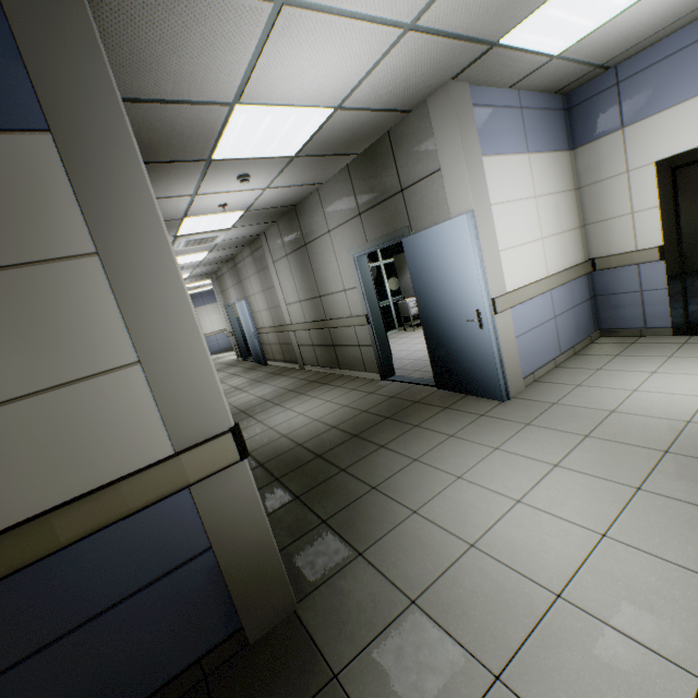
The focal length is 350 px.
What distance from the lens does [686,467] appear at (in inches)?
88.7

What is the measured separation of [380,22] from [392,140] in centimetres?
186

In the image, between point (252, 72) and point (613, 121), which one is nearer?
point (252, 72)

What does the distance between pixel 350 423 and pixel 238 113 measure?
11.2 feet

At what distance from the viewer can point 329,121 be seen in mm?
3510

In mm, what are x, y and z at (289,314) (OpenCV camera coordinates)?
(-1402, -811, 8234)

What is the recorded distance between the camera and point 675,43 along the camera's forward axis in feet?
12.0

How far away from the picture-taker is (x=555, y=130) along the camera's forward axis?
14.5 ft

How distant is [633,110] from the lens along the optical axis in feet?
13.4

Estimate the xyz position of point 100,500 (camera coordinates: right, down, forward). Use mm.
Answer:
(-1057, 643, 1486)

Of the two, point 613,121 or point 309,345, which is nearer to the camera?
point 613,121

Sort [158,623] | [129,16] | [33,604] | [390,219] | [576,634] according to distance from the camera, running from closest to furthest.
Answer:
[33,604], [576,634], [158,623], [129,16], [390,219]

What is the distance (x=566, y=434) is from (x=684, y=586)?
1.46 meters

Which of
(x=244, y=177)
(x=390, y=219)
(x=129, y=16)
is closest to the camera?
(x=129, y=16)

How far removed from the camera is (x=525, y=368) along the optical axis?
13.5 feet

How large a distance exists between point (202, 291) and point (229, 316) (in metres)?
6.70

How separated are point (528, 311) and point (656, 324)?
74.8 inches

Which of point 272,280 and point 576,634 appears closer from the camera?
point 576,634

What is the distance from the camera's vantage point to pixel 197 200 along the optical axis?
470 cm

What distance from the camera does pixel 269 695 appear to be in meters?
1.60

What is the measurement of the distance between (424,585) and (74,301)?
2.23m

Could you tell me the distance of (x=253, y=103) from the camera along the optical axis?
9.32 feet

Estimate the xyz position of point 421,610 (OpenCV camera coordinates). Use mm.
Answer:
(373, 1345, 1797)
